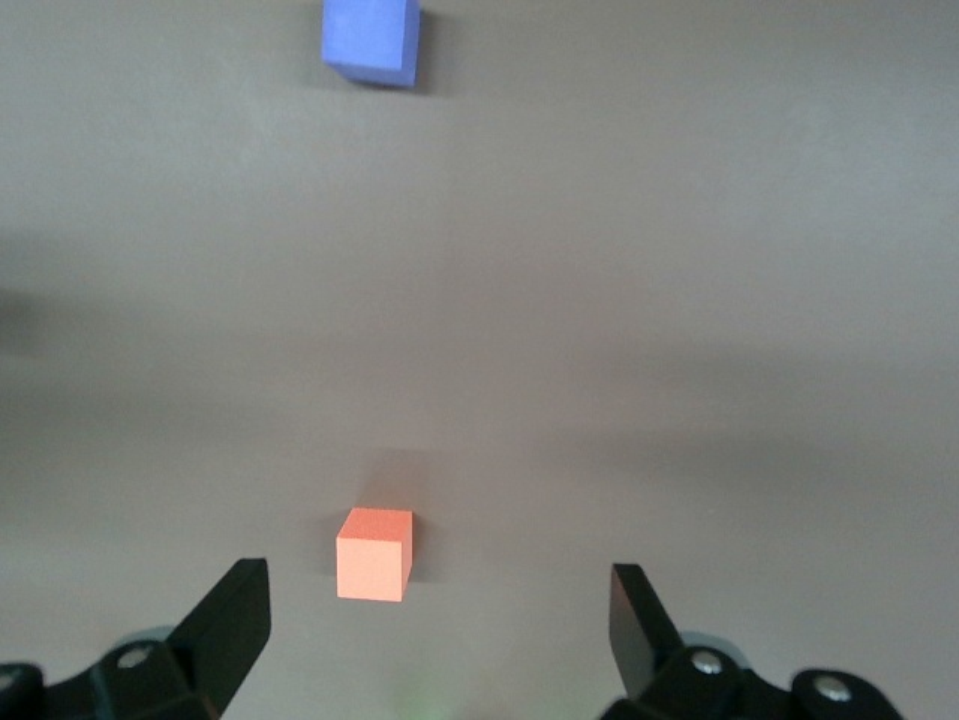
If detections are sorted by top-left-origin y in descending order, which comes first, the purple block at column 370, row 39 or the orange block at column 375, row 552?
A) the orange block
B) the purple block
Answer:
A) the orange block
If the image is covered over from the bottom upward, is the purple block at column 370, row 39 hidden before the orange block at column 375, row 552?
A) no
B) yes
Answer:
A) no
From the camera's perspective, should a hand pushing the orange block at column 375, row 552 sideways toward the gripper start on its right or left side?
A) left
B) right
Answer:
A) left
